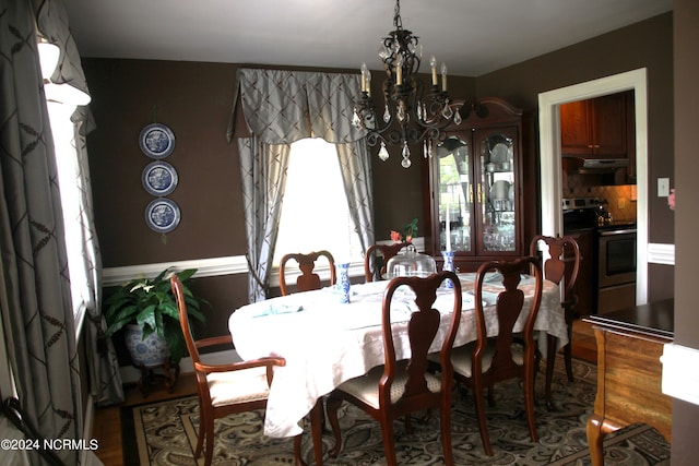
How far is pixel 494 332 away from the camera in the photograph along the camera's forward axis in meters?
2.54

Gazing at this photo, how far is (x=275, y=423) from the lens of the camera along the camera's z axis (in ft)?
7.18

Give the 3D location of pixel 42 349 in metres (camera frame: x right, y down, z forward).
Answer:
(-0.87, 0.33, 1.41)

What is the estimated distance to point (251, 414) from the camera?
316 cm

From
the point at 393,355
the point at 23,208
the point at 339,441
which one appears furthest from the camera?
the point at 339,441

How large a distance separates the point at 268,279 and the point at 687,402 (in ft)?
10.4

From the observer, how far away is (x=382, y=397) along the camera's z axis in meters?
2.16

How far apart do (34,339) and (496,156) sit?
12.6 feet

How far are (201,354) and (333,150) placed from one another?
206 centimetres

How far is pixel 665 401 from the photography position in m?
1.60

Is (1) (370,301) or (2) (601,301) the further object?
(2) (601,301)

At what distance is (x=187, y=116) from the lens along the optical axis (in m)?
3.94

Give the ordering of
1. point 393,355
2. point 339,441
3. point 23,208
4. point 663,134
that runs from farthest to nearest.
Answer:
point 663,134 → point 339,441 → point 393,355 → point 23,208

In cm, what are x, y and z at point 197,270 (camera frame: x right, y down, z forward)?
(-120, 29, 391)

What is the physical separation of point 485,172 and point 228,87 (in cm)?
231

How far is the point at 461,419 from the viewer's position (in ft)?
9.63

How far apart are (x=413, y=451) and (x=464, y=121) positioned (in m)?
2.87

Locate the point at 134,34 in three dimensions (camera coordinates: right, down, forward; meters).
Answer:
(-1.41, -1.30, 3.26)

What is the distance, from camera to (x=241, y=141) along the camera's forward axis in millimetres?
4016

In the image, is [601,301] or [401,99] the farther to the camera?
[601,301]

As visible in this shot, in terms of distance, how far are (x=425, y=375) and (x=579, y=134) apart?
3.62m

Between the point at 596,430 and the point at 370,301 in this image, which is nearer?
the point at 596,430

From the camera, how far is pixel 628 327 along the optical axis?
66.6 inches
